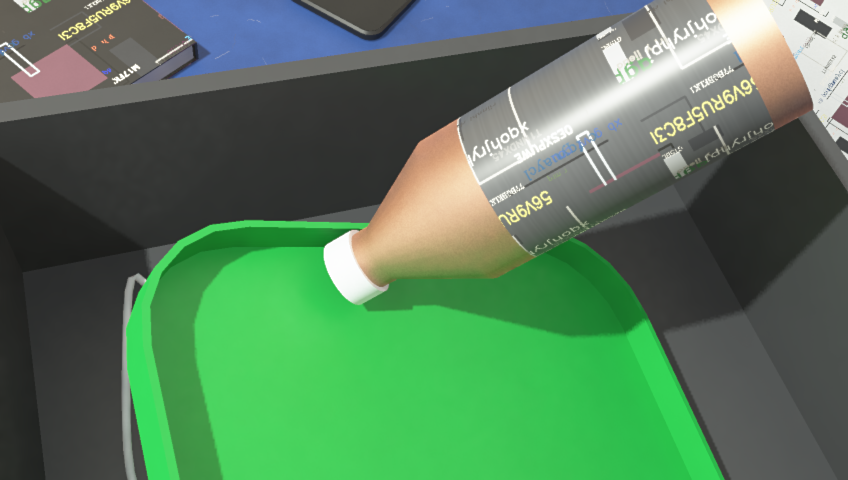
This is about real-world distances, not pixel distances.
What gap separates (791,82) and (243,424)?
9.13 inches

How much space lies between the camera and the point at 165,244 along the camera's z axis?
1.649ft

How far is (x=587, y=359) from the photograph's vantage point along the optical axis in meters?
0.466

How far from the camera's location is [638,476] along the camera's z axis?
440mm

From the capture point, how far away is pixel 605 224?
54.9cm

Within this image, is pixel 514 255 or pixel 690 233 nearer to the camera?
pixel 514 255

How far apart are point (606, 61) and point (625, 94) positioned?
0.61 inches

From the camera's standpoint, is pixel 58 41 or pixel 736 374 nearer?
pixel 736 374

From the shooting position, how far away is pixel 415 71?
0.448 m

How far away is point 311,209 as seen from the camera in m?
0.519

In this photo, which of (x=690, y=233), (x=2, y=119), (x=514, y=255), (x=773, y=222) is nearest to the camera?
(x=514, y=255)

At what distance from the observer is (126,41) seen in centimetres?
56.3

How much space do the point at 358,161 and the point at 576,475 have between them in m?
0.197

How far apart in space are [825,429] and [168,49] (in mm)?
432

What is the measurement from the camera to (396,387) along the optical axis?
392 millimetres

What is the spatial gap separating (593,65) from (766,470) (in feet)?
0.839

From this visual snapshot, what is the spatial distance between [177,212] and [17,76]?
14.6 centimetres

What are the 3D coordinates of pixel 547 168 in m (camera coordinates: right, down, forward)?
(0.045, -0.026, 0.340)

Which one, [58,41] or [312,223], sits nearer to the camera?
[312,223]

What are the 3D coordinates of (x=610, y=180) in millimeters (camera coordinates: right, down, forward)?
(69, -22, 340)

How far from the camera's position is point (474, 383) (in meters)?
0.417

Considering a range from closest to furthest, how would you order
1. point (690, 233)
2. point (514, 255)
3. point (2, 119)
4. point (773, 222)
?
point (514, 255), point (2, 119), point (773, 222), point (690, 233)

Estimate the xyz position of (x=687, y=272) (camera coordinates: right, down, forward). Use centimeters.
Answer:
(15.4, 1.9, 53.7)
